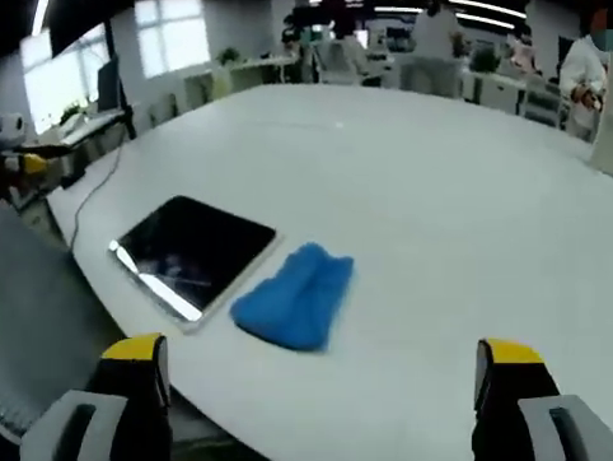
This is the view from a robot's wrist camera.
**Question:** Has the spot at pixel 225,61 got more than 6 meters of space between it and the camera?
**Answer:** No.

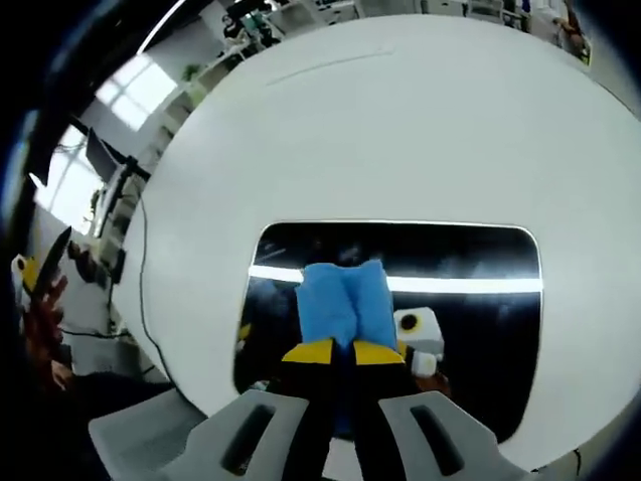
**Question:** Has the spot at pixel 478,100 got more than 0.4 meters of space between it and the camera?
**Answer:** No.

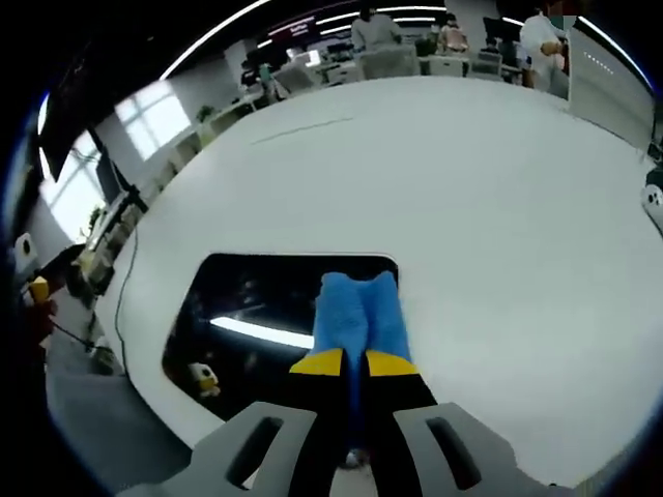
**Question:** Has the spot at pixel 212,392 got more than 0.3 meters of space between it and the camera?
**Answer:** No.

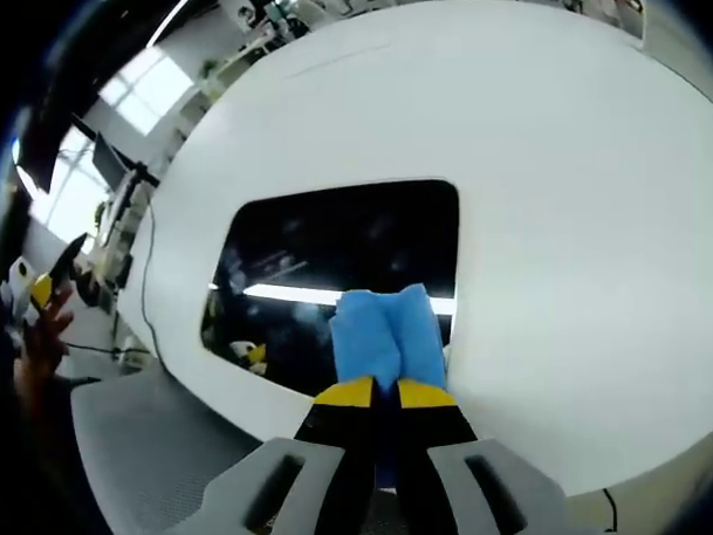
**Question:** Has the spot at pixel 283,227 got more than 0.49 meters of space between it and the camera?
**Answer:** No.

